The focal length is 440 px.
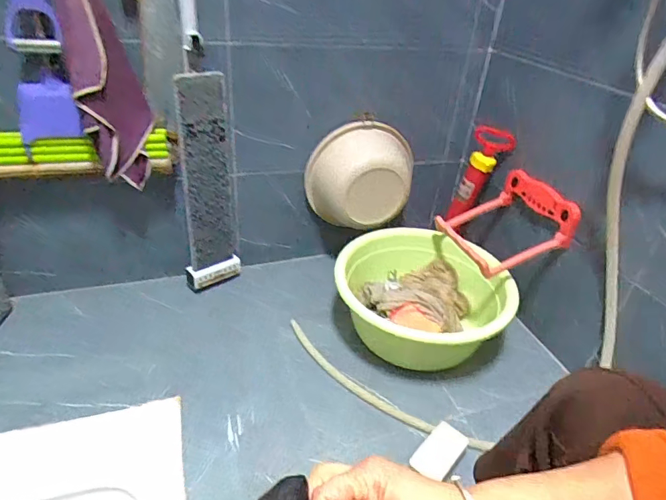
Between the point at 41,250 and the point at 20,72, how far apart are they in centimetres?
46.2

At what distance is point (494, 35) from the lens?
44.70 inches

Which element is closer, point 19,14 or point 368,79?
point 19,14

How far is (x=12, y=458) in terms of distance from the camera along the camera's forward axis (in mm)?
788

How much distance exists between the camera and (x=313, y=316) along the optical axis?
1.097 metres

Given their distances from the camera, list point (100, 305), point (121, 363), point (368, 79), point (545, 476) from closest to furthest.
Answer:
point (545, 476) → point (121, 363) → point (100, 305) → point (368, 79)

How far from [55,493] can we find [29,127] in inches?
26.85

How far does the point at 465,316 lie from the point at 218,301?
62.5 cm

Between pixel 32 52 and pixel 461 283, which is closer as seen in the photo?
pixel 32 52

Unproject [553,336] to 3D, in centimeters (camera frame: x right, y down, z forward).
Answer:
(50.5, 19.7, 101.3)

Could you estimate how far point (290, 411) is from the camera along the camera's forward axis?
888 millimetres

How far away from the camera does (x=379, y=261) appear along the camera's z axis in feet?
3.708

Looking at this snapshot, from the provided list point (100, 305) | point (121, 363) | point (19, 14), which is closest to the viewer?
point (19, 14)

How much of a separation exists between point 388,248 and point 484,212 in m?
0.260

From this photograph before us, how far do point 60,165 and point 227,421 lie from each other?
62.1cm

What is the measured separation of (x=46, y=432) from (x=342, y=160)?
0.837 meters

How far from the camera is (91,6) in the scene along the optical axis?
2.644ft

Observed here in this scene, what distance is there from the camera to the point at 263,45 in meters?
0.976

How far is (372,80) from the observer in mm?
1311

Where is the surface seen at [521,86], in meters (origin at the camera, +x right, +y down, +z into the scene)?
(0.491, -0.426, 1.148)

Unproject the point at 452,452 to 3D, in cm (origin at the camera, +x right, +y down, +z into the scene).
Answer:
(21.4, 36.2, 78.9)

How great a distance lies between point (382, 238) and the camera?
1.120 meters

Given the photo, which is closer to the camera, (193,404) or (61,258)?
(193,404)
